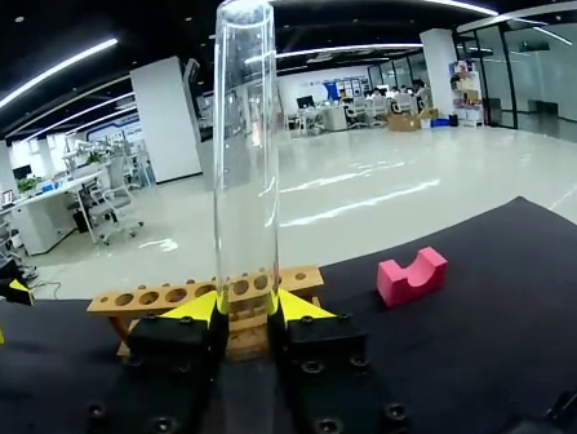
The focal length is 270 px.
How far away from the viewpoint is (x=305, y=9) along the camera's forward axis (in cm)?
359.6

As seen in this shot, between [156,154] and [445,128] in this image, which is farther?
[445,128]

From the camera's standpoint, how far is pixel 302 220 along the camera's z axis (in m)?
2.544

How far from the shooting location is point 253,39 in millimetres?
87

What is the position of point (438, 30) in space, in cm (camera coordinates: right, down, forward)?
(365.8, -412.8, 450.2)

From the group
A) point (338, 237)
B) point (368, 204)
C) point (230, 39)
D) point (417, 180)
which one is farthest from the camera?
point (417, 180)

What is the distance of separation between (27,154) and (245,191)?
733.9 centimetres

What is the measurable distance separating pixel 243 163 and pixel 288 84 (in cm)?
600.7

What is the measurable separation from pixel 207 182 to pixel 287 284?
396.5cm

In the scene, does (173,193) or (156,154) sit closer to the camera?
(173,193)

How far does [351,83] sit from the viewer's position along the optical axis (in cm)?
552.0

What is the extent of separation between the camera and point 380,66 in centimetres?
551.2

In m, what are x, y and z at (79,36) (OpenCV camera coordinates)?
(-2.632, -2.293, 2.136)

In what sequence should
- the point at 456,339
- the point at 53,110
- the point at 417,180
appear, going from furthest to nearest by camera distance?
the point at 53,110, the point at 417,180, the point at 456,339

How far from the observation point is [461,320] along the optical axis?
238 millimetres

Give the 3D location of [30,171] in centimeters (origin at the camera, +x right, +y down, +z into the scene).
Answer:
(-593.6, -92.3, 413.5)

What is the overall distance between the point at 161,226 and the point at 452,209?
303.5cm

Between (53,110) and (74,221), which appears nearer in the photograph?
(74,221)

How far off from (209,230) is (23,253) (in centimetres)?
295.7

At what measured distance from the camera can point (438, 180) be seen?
2858 millimetres

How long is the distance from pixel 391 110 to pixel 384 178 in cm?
343.1

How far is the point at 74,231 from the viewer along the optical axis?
10.266 ft

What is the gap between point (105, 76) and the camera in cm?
382.5
